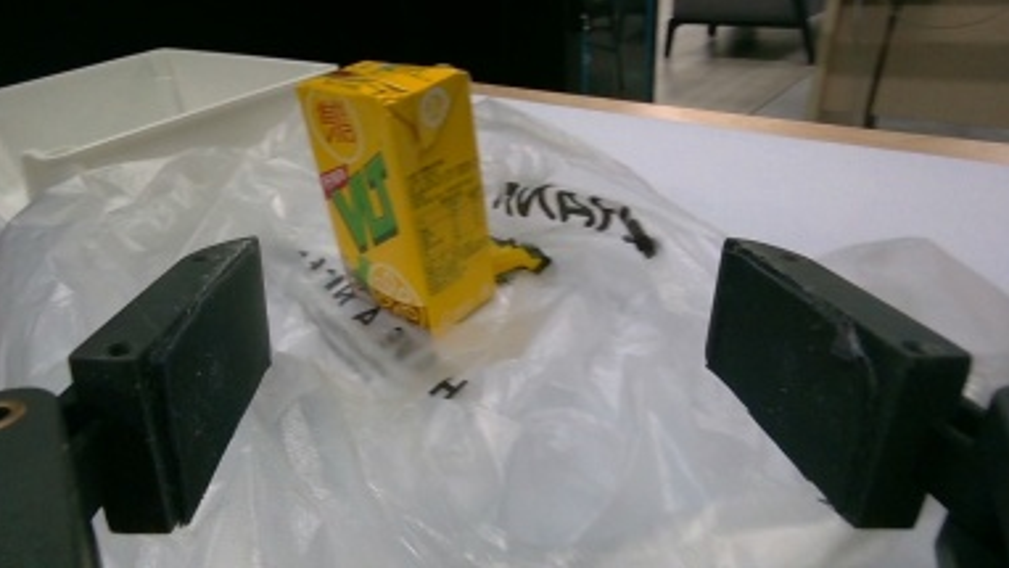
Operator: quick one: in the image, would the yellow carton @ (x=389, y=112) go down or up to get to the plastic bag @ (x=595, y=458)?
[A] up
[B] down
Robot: [B]
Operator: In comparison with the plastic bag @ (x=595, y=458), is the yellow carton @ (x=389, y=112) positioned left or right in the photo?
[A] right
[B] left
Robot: [B]
